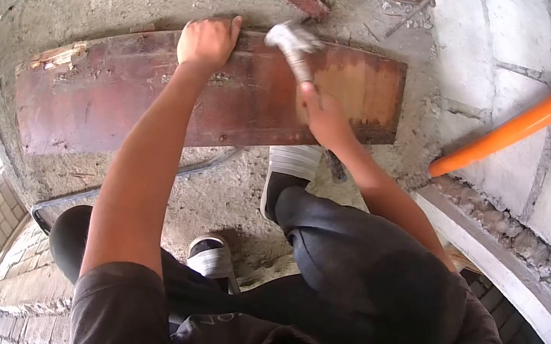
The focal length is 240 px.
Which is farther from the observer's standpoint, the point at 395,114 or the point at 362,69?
the point at 395,114

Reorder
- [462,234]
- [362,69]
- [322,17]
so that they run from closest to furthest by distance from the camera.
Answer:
[322,17]
[362,69]
[462,234]

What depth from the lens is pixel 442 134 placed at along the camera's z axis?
0.672 metres

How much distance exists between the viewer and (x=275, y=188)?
1.805 ft

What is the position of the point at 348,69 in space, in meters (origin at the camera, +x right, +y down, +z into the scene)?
(0.157, -0.218, 0.454)

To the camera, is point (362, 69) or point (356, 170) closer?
point (356, 170)

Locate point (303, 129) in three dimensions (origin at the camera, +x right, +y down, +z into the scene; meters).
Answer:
(0.057, -0.088, 0.479)

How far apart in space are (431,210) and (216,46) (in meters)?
0.775

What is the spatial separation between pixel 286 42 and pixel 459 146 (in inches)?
27.72

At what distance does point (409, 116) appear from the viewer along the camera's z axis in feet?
2.050

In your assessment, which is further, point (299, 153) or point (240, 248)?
point (240, 248)

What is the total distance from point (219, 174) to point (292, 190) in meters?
0.192

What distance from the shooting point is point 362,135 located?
0.533 m

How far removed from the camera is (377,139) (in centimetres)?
57.3

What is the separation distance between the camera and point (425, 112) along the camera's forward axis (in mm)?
640

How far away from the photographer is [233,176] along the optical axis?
562mm

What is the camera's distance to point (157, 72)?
35.7 centimetres

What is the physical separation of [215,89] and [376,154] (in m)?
0.502

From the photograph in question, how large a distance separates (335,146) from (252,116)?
6.77 inches

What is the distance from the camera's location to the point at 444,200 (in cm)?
63.2

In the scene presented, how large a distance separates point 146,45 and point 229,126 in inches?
8.95

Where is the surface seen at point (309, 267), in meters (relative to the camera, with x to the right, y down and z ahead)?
(0.045, 0.125, 0.287)

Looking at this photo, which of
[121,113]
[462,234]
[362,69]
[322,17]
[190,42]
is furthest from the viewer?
[462,234]
